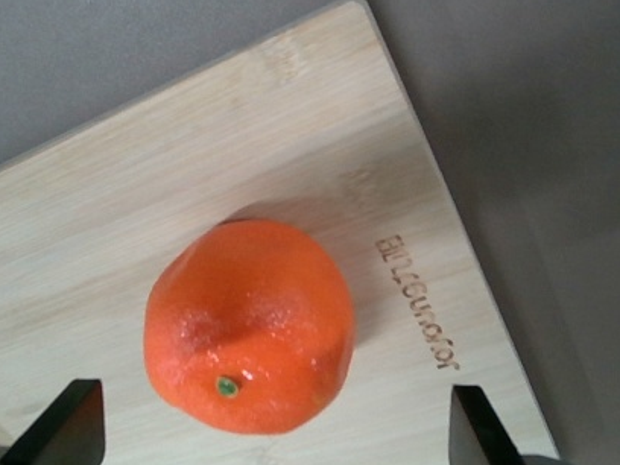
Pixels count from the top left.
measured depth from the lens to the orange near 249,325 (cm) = 18
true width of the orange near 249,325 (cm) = 7
